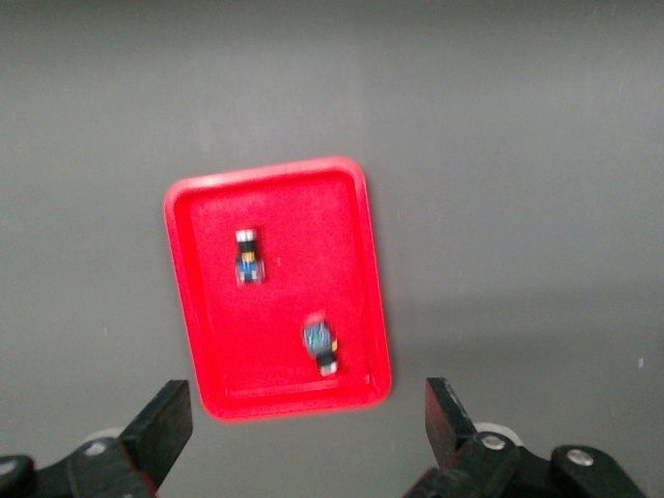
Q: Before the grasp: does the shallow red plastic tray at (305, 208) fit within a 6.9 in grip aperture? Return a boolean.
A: false
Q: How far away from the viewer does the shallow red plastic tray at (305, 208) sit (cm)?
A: 54
